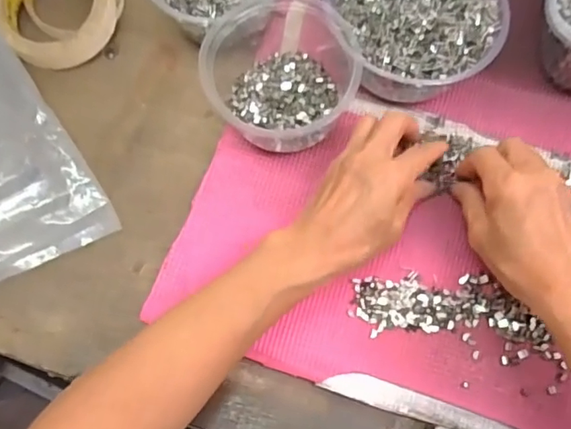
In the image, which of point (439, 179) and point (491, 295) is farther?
point (439, 179)

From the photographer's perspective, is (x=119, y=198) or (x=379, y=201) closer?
(x=379, y=201)

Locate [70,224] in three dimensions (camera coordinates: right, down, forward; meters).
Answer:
(-0.168, 0.012, 0.425)

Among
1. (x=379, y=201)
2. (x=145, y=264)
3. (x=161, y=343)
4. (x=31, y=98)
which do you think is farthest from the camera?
(x=31, y=98)

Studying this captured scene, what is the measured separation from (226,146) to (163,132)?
60mm

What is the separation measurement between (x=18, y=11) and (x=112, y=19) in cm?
8.6

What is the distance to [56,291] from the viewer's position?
0.401 m

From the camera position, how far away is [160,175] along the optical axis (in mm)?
447

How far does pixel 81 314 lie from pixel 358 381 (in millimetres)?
214

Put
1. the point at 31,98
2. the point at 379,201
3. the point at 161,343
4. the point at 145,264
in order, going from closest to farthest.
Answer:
1. the point at 161,343
2. the point at 379,201
3. the point at 145,264
4. the point at 31,98

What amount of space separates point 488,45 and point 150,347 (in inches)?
12.86

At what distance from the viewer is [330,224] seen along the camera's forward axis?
356mm

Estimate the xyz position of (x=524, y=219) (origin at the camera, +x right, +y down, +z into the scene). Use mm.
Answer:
(153, 5, 330)

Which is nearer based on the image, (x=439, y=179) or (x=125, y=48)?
(x=439, y=179)

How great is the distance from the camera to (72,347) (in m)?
0.391

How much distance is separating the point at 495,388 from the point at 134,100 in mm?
370

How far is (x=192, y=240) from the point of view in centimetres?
40.9

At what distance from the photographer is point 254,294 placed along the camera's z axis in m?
0.327

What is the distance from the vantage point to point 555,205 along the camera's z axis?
0.335m

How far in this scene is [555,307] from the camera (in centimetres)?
31.2

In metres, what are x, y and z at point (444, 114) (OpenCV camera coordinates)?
(0.134, -0.079, 0.450)

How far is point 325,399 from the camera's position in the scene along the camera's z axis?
1.216 feet

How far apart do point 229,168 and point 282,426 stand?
20.5 centimetres
